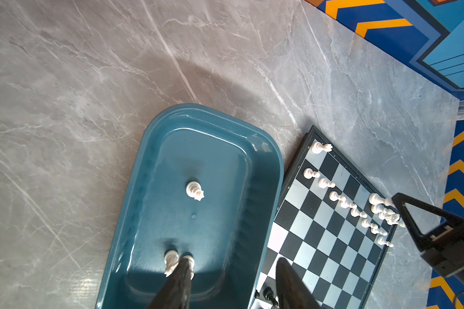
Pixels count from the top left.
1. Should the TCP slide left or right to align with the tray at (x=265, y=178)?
right
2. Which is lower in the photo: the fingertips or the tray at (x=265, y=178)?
the fingertips
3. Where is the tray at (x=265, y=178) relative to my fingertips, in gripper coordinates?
right by 4.5 cm, then down by 4.5 cm, then forward by 15.8 cm
